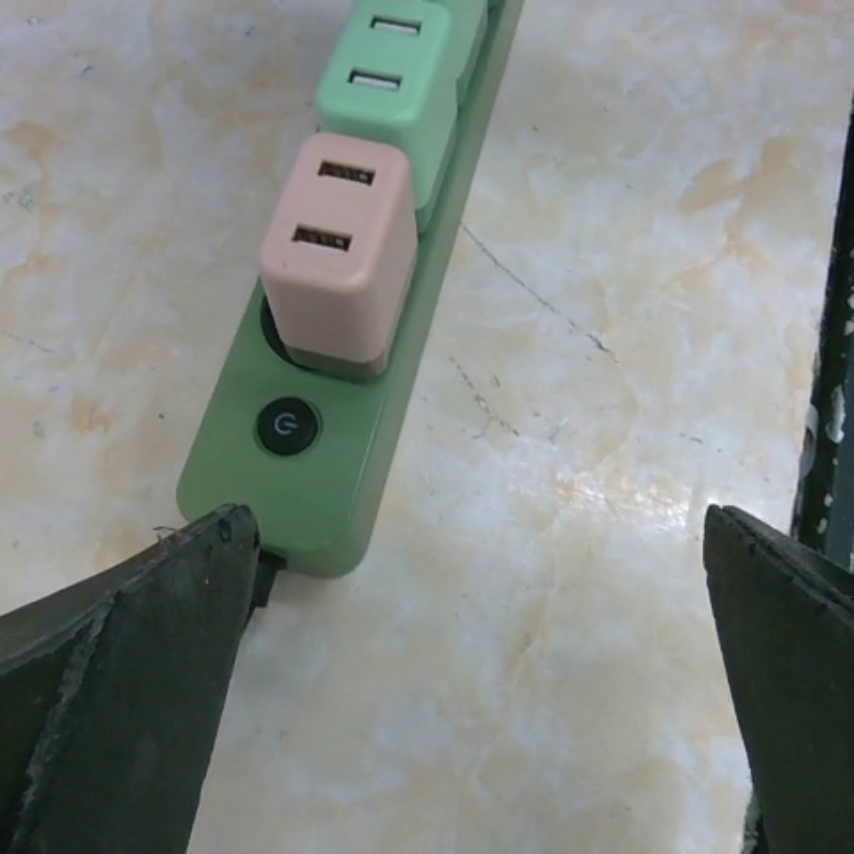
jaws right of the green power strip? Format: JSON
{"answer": true}
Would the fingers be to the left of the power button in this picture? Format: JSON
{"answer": false}
